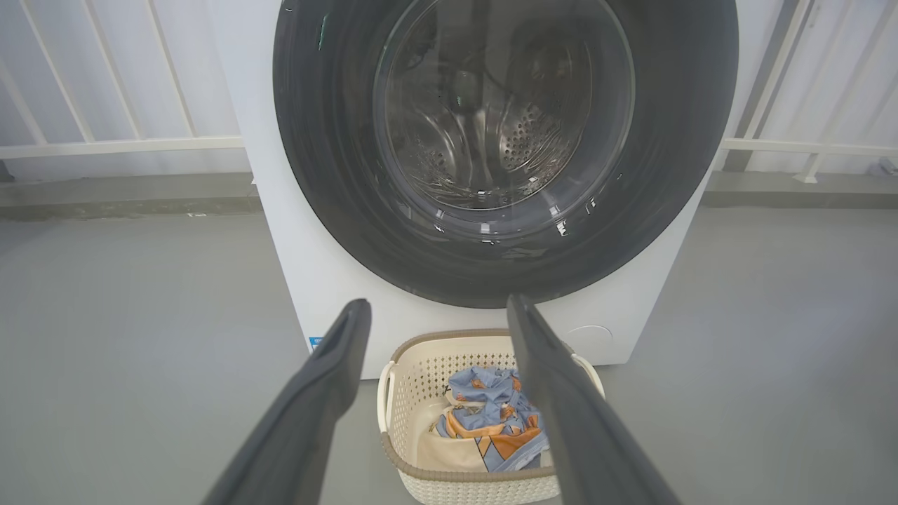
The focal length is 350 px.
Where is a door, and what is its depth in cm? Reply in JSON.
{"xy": [673, 174], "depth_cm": 38.8}
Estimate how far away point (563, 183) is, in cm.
46.2
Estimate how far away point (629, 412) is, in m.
0.572
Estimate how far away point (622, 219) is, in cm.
42.0
